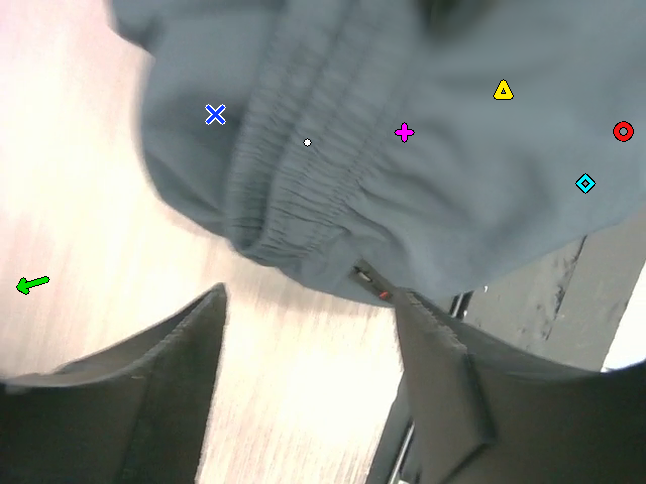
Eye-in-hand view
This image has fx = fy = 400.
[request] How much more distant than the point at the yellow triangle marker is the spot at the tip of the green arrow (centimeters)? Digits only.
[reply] 15.1
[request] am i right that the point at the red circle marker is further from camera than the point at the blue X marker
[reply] No
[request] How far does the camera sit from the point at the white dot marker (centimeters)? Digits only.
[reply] 17.7
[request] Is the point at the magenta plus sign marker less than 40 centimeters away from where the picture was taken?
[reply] Yes
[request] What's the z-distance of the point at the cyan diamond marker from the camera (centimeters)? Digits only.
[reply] 16.5
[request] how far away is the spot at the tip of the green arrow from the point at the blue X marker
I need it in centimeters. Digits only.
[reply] 24.1
